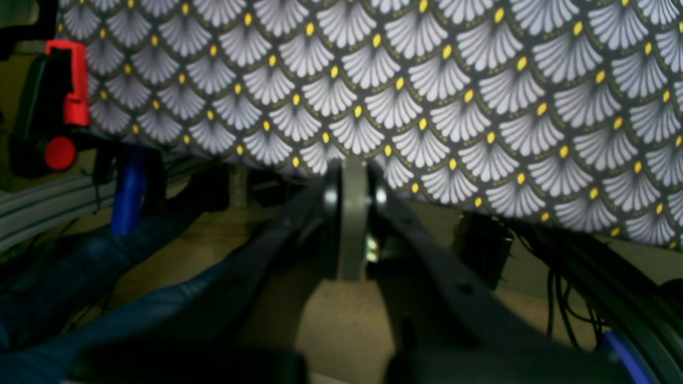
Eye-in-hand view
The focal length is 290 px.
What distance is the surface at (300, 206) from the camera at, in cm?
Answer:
9.4 centimeters
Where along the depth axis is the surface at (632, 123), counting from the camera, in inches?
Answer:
5.8 inches
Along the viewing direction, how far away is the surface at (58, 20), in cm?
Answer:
19.0 centimeters
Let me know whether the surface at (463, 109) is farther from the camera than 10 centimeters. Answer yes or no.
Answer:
Yes
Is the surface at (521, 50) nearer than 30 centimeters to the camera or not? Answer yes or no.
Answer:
Yes
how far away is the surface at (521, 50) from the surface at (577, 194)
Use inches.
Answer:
3.4 inches
